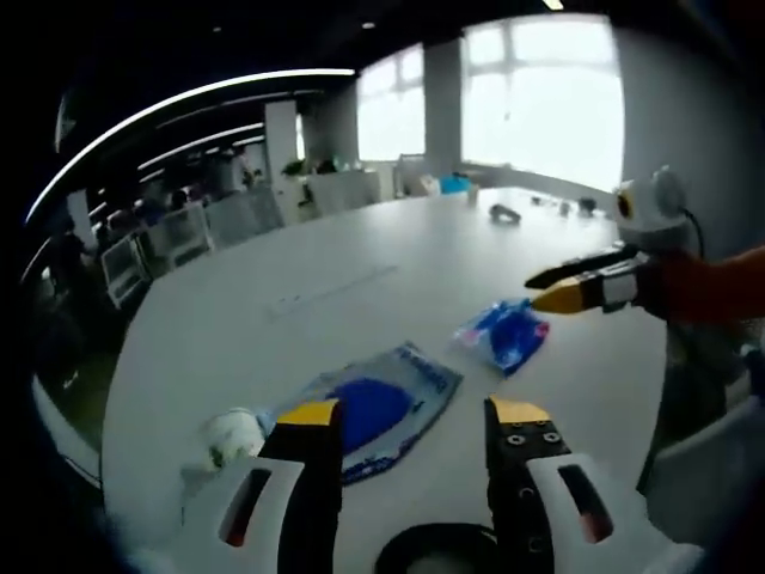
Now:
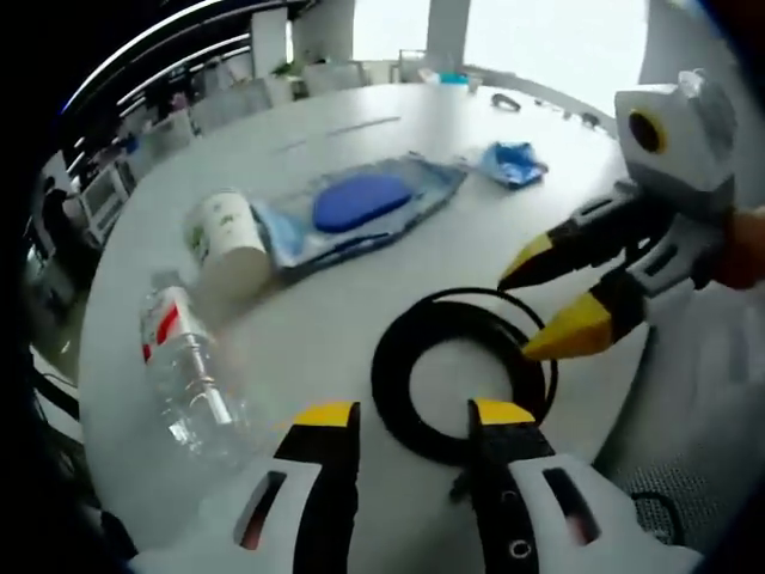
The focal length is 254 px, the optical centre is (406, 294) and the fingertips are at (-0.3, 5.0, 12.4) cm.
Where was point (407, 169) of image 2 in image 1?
[404, 370]
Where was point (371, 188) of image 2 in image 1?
[369, 400]
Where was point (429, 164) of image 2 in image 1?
[425, 364]
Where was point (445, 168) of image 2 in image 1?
[440, 370]
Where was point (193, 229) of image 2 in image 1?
[210, 445]
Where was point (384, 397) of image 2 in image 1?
out of view
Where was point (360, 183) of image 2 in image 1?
[360, 392]
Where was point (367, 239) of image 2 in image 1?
[368, 466]
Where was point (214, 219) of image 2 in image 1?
[227, 446]
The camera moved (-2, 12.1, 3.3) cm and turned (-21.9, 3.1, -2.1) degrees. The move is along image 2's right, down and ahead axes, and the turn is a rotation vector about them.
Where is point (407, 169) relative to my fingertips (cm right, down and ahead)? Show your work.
Match in image 1: (404, 370)
Lens distortion: too large to triangulate
Estimated depth ≈ 27.3 cm
Right of the camera ≈ 0.1 cm
Down from the camera ≈ -14.7 cm
Offset = (right, down, depth) - fingertips = (0.1, -14.7, 27.3) - (-0.3, 5.0, 12.4) = (0.4, -19.7, 14.9) cm
If I closed now, would that point be between the fingertips? no
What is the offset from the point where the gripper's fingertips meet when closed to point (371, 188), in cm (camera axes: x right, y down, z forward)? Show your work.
Match in image 1: (369, 400)
Lens distortion: too large to triangulate
Estimated depth ≈ 24.8 cm
Right of the camera ≈ -3.7 cm
Down from the camera ≈ -11.1 cm
Offset = (right, down, depth) - fingertips = (-3.7, -11.1, 24.8) - (-0.3, 5.0, 12.4) = (-3.4, -16.1, 12.4) cm
If I closed now, would that point be between the fingertips? no
